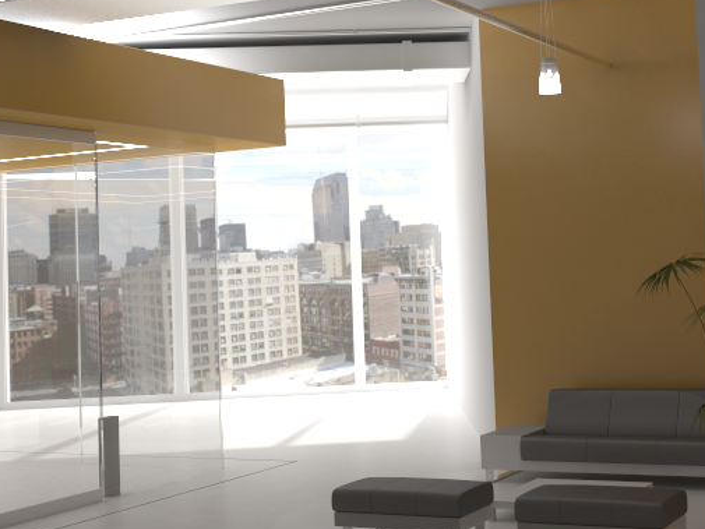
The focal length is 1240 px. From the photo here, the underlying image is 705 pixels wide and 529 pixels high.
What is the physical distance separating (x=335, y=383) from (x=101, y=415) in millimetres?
9141

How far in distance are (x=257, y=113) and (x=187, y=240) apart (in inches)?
57.8

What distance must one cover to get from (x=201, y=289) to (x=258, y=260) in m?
7.71

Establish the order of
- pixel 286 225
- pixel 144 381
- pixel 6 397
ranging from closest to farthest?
pixel 6 397
pixel 144 381
pixel 286 225

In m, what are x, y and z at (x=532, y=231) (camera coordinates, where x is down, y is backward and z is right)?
(-0.32, -11.96, 1.75)

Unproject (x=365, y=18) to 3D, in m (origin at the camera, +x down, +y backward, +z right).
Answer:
(-2.50, -12.55, 0.13)

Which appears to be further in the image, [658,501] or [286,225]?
[286,225]

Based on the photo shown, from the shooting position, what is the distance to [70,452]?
11.0 metres

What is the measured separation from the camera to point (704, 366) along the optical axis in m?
11.1

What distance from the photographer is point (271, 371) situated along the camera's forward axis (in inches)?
800

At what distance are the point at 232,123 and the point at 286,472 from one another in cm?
346

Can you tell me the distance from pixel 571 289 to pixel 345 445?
11.8 ft

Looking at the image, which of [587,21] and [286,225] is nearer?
[587,21]

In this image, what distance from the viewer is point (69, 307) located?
11.1 m

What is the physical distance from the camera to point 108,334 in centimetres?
1147

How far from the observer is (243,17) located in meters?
12.4

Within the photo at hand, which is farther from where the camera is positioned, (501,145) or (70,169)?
(501,145)

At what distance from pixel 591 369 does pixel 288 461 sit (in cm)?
341

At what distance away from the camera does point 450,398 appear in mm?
18585

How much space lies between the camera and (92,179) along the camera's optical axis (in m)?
11.4

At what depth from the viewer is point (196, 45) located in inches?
543

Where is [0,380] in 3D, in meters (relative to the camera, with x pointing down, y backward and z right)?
(0.92, -10.40, -2.82)

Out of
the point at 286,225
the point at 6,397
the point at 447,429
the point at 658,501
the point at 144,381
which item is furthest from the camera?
the point at 286,225
